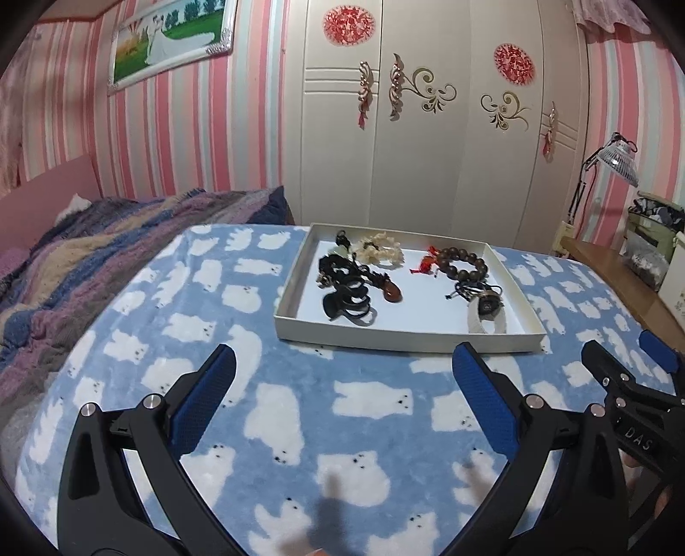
If you measured straight from the blue bear-print blanket seen at 296,378 to the surface at 450,165 with a ruler, what would you get? -> 1131mm
Please report the distance between the lens and the blue bear-print blanket seen at 296,378. -> 242mm
The surface at 450,165 further away than the surface at 299,63? Reply YES or NO. -> YES
How far apart are the surface at 541,248 and the surface at 542,304 in real space, point to point? -> 1169mm
Looking at this photo, is the surface at 556,390 or the surface at 542,304 farther from where the picture was taken? -> The surface at 542,304
camera to the surface at 131,322 distance pls -> 267mm
For my depth test, please say which of the surface at 432,278 and the surface at 541,248 is the farther object. -> The surface at 541,248
